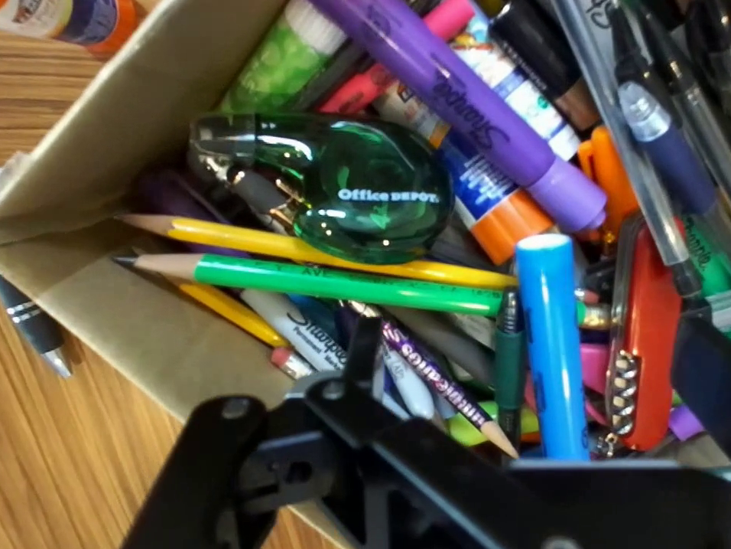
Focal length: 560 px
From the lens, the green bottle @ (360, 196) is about 6.6 in away.
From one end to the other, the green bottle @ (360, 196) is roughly 2.8 in.
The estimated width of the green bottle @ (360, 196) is 1.7 in.
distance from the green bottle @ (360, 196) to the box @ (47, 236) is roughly 3.3 in
